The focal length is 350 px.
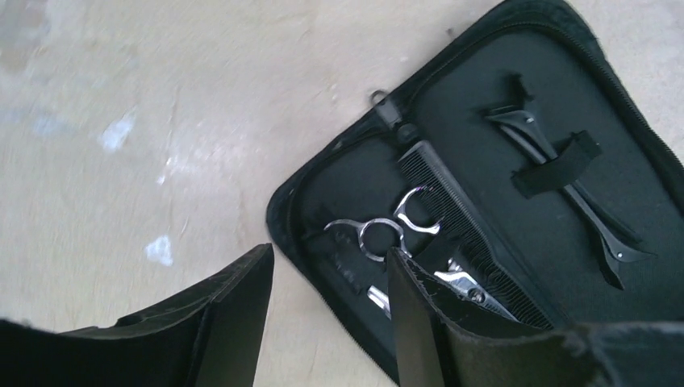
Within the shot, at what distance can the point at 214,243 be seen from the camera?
7.99 inches

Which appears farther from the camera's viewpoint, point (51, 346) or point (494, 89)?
point (494, 89)

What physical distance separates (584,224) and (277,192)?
0.173 meters

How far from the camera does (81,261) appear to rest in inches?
7.89

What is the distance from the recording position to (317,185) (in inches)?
7.67

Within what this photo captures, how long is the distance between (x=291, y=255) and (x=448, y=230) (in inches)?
3.54

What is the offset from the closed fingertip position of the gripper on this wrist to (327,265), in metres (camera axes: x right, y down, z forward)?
(-0.003, 0.016, 0.052)

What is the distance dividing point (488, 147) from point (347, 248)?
0.096m

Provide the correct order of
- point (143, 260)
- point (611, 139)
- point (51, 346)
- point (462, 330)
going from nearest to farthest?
1. point (51, 346)
2. point (462, 330)
3. point (611, 139)
4. point (143, 260)

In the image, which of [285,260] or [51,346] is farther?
[285,260]

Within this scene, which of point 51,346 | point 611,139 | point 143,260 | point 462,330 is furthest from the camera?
point 143,260

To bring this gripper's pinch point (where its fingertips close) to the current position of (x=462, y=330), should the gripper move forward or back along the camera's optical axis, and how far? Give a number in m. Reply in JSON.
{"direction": "back", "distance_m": 0.085}

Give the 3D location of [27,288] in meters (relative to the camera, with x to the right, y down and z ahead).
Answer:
(-0.188, 0.054, 0.201)

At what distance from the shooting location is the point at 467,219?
0.195 m

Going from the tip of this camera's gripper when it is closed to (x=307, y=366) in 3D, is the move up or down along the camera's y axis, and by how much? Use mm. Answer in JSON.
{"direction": "down", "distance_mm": 83}

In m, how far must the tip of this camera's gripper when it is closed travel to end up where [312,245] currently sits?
0.051

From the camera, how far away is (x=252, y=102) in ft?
0.632

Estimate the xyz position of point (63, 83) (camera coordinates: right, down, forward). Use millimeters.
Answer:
(-154, -61, 186)

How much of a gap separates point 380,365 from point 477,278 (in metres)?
0.080

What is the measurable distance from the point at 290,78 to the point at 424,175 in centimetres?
9.1

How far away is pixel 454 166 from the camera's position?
0.191m

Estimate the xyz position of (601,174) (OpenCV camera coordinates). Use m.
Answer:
(0.135, -0.012, 0.182)

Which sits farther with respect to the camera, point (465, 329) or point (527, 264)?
point (527, 264)

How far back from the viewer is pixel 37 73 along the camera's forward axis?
0.606 feet

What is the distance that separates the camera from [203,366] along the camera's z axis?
0.076m

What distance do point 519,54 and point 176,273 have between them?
223 millimetres

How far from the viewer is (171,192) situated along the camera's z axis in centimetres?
19.7
